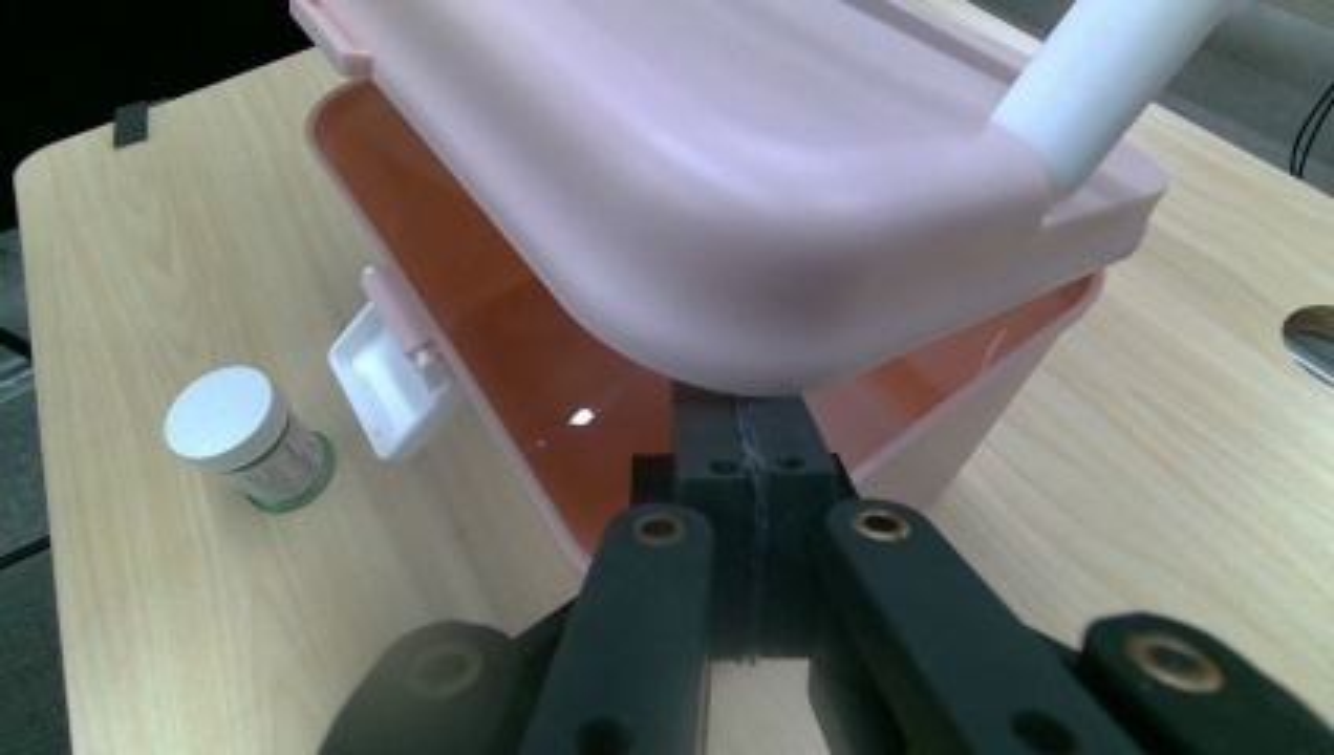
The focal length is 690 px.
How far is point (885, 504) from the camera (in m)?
0.074
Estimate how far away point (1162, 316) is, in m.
0.312
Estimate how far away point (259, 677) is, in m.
0.253
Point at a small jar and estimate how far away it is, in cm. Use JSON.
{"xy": [234, 432], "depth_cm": 25.0}
